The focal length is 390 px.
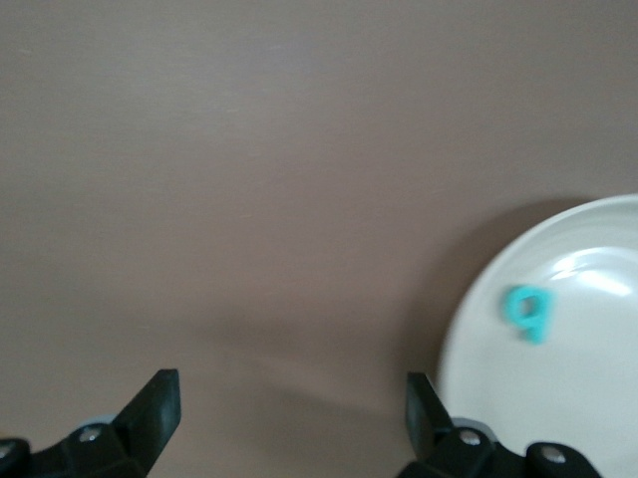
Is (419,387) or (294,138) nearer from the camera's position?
(419,387)

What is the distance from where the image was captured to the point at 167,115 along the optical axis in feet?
0.687

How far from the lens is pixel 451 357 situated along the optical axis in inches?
8.19

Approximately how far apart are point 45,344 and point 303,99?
0.201 meters

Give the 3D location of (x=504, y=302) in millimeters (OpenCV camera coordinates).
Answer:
(101, 34, 212)

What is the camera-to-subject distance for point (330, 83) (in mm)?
211

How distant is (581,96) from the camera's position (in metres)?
0.215

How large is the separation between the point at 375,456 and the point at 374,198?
0.503 ft

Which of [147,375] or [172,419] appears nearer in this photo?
[172,419]

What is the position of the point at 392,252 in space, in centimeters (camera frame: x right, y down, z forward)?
(4.0, 0.7, 21.9)

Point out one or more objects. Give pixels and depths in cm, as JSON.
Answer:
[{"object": "plate", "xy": [579, 398], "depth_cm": 22.3}]

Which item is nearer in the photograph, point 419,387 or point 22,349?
point 419,387

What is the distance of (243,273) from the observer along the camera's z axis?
21.8 centimetres

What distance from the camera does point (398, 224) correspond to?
0.218 meters

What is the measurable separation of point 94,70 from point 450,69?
0.194 meters

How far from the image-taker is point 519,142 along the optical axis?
21.6 cm

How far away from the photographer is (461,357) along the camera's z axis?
8.38 inches

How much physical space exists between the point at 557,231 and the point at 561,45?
10.5cm
